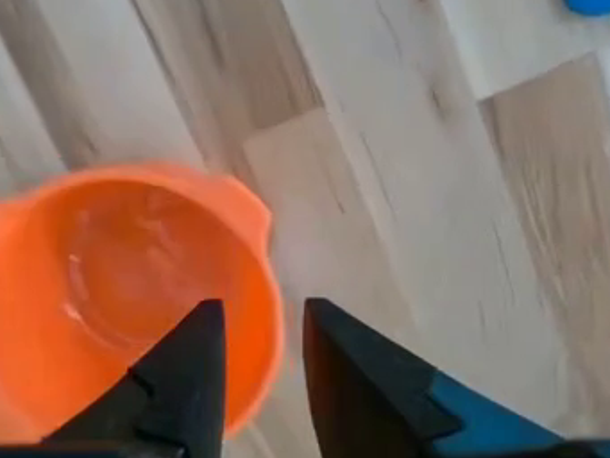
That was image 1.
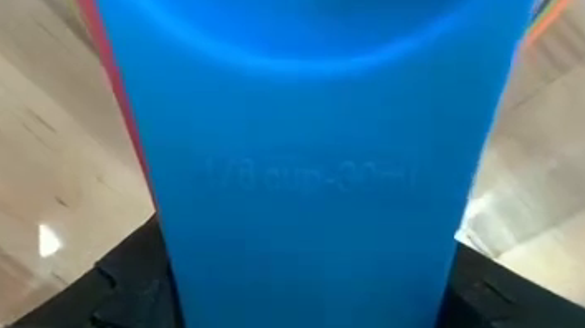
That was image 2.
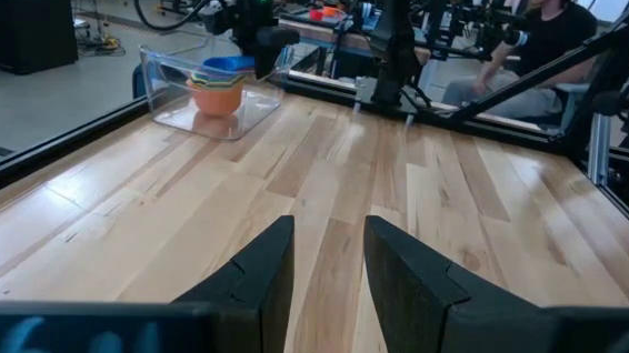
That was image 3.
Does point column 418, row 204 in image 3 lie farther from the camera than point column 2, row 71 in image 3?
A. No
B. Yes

A.

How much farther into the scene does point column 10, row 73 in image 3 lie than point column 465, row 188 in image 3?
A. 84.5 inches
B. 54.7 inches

A.

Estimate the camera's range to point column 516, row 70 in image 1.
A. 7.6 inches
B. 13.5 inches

A.

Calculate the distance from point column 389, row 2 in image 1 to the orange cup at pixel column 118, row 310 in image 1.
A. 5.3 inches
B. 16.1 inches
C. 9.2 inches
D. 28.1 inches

A.

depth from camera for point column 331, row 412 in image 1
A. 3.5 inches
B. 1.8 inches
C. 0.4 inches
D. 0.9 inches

A.

